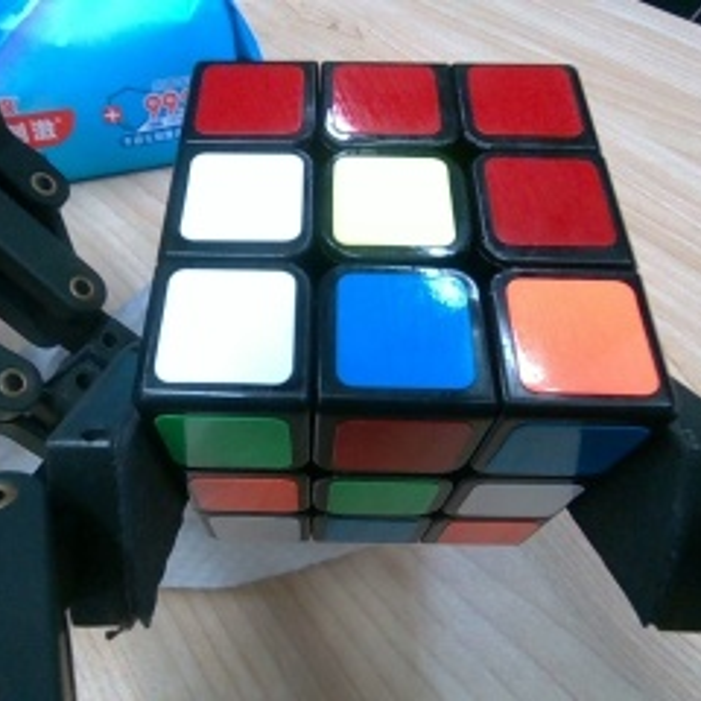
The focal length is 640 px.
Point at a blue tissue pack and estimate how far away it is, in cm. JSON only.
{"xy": [80, 65], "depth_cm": 21.5}
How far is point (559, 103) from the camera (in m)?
0.07
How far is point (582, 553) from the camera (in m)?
0.15
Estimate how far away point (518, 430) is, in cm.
6.1
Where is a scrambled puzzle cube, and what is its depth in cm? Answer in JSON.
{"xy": [401, 381], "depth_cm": 5.8}
